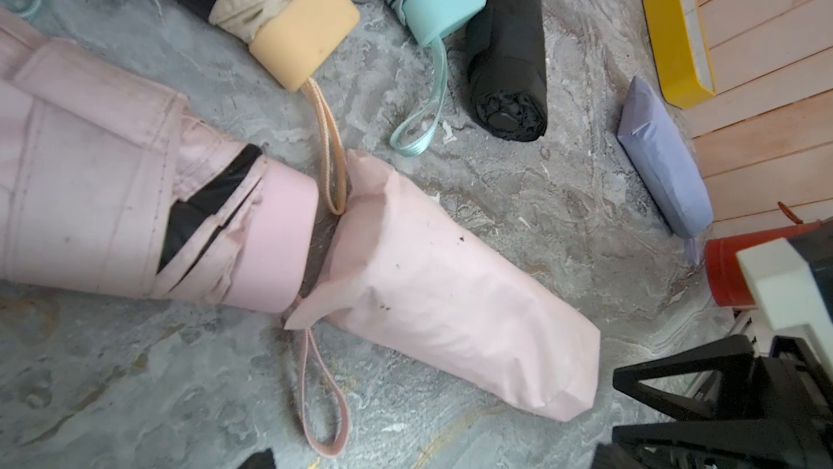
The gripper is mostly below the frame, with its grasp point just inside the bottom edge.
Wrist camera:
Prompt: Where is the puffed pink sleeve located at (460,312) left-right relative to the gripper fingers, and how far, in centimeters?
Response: That's 1.2 centimeters to the right.

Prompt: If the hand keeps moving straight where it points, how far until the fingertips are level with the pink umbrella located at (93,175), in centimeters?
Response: Around 3.3 centimeters forward.

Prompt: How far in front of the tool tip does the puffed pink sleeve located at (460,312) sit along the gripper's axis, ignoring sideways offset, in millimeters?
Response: 76 millimeters in the pointing direction.

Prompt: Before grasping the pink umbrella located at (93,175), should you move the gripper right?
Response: no

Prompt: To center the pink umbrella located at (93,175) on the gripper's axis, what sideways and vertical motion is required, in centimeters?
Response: It's 8.7 centimeters to the left and 5.9 centimeters up in the gripper's frame.

